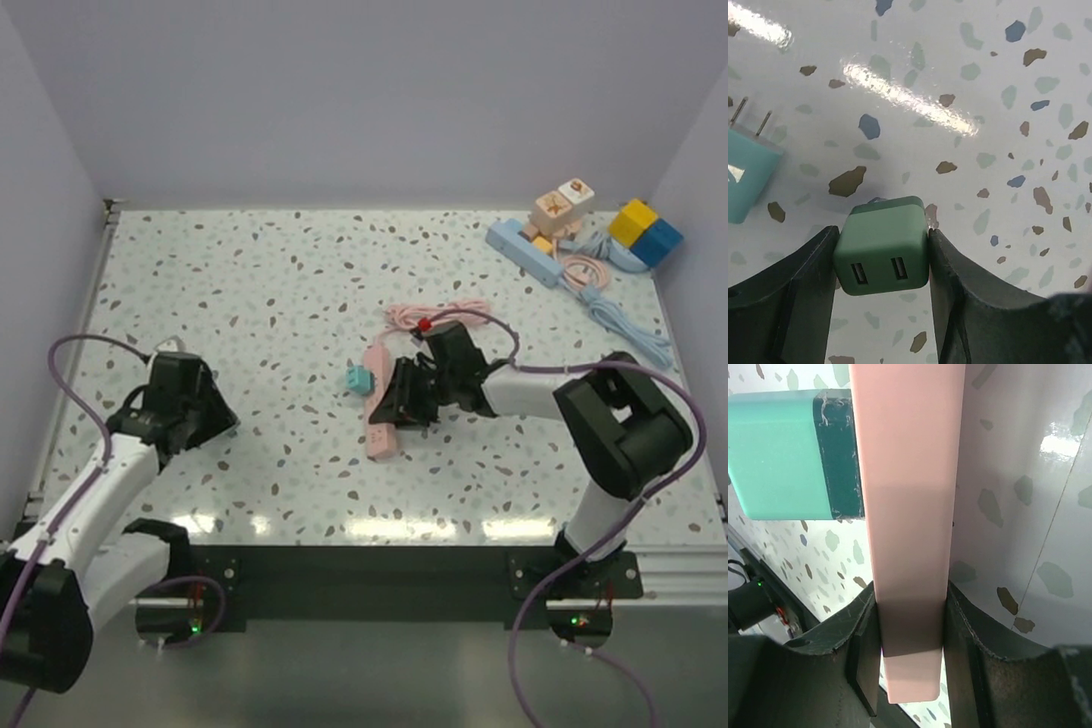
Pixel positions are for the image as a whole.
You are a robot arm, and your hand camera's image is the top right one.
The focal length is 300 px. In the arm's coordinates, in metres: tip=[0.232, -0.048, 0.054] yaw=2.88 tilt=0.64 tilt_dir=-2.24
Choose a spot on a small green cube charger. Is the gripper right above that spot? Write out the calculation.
Small green cube charger: pixel (881, 239)
Going straight down, the gripper lands at: (882, 233)
Gap right in the image: about -0.006 m
Gap up in the image: about 0.008 m (measured parallel to the ground, though from here the point appears below the landing spot)
Image right, in the arm's axes = (cos(yaw), sin(yaw)) = (cos(2.88), sin(2.88)) = (-0.966, 0.259)
Image up, in the arm's axes = (-sin(yaw), cos(yaw)) = (-0.259, -0.966)
Move = gap right * image right + gap up * image up = -0.006 * (-0.966, 0.259) + 0.008 * (-0.259, -0.966) = (0.004, -0.009) m
Goal = tip + move = (0.232, -0.048) + (0.004, -0.009) = (0.236, -0.057) m
Distance to move = sqrt(0.004^2 + (-0.009)^2) = 0.010 m
Lined up (within 0.02 m)? 0.010 < 0.02, so yes
